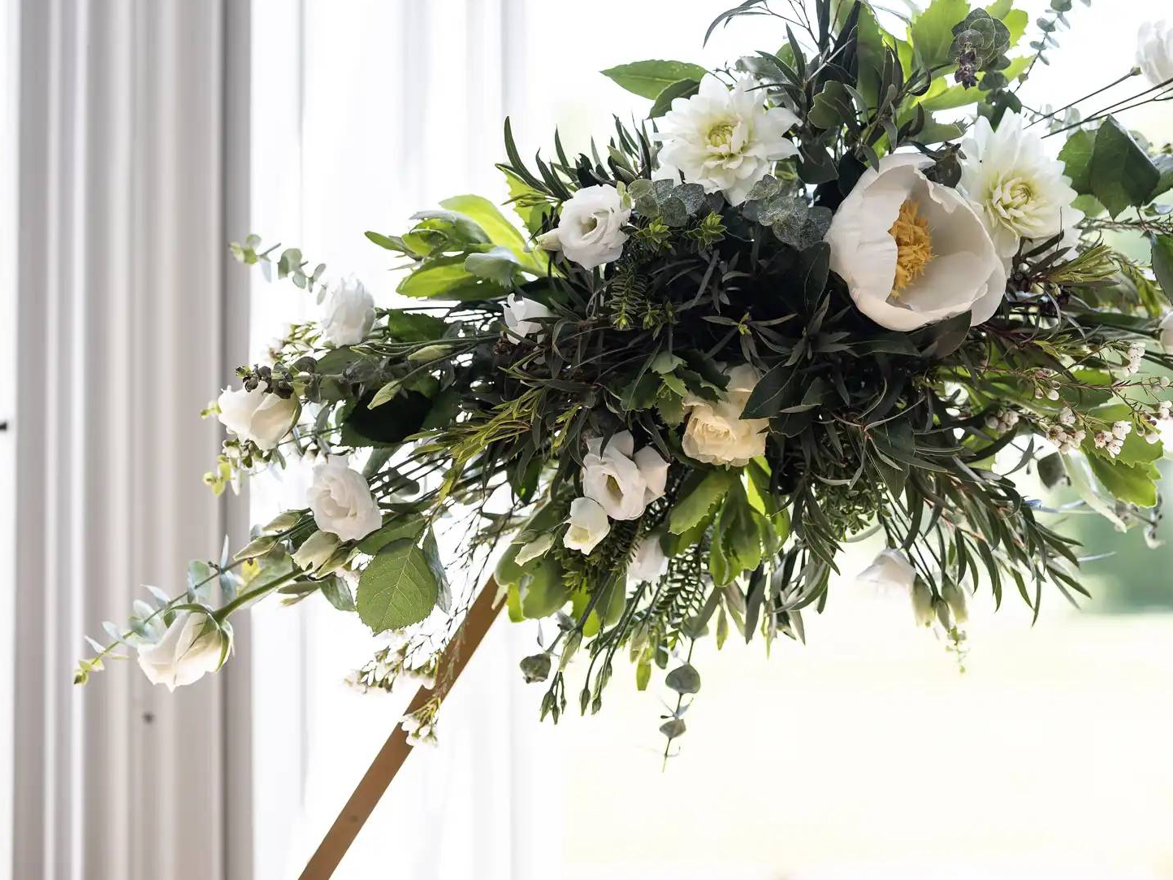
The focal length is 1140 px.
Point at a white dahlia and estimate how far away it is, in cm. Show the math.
Pixel: (724, 137)
Edges: (660, 145), (798, 123)
Apparent size = √((798 - 660)² + (145 - 123)²) = 140 px
Actual size ≈ 8.7 cm
Depth = focal length · actual size / apparent size = 1140 · 8.7 / 140 = 70.8 cm
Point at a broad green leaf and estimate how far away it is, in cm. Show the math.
Pixel: (449, 283)
Edges: (400, 282), (508, 288)
Apparent size = √((508 - 400)² + (288 - 282)²) = 108 px
Actual size ≈ 7.4 cm
Depth = focal length · actual size / apparent size = 1140 · 7.4 / 108 = 78.1 cm
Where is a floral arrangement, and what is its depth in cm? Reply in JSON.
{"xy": [761, 348], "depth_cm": 73.7}
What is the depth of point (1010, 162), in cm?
71.7
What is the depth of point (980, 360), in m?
0.753
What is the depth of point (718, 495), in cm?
73.5
